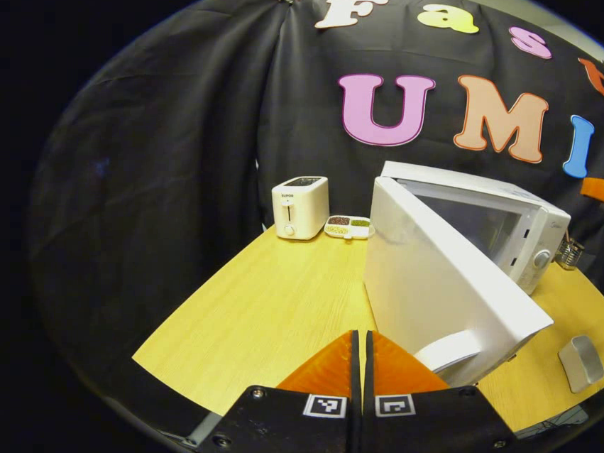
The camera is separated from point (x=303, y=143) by 78 centimetres.
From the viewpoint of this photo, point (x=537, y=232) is 25 centimetres away.
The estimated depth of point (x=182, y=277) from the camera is 65 centimetres.
